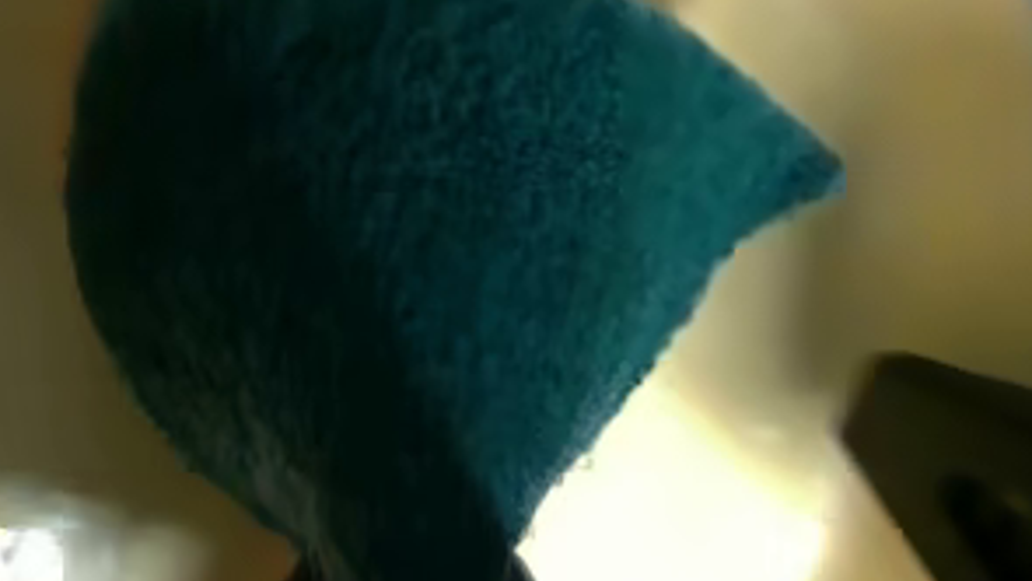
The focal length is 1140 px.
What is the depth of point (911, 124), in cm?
12.1
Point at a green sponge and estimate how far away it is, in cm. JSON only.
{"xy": [425, 173], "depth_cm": 8.0}
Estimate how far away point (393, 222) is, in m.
0.079
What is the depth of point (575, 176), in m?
0.084
